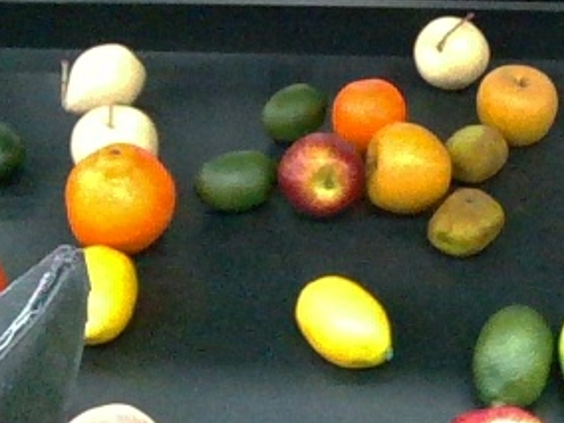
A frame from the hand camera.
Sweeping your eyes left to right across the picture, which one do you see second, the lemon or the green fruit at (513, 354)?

The green fruit

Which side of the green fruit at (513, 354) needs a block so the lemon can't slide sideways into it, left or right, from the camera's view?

Left

